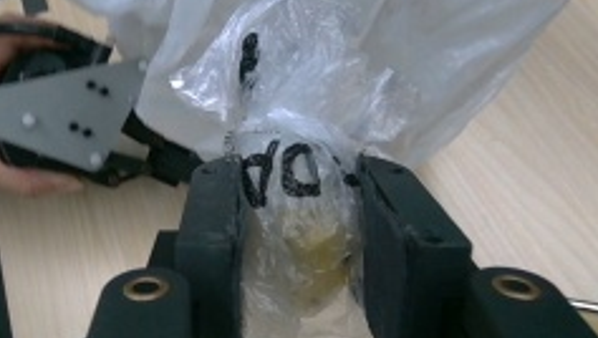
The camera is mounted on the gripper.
How much distance separates the camera from the spot at (200, 225)?
(1) 4.8 cm
(2) 7.9 cm
Answer: (2)
Distance of the spot at (94, 190) from the lens?
(1) 18.7 cm
(2) 38.5 cm
Answer: (2)
Not the pixel distance, the real one: how far is the spot at (213, 104) from the spot at (82, 319)?
(1) 47.5 cm
(2) 143.9 cm
(3) 82.7 cm
(4) 27.3 cm
Answer: (4)
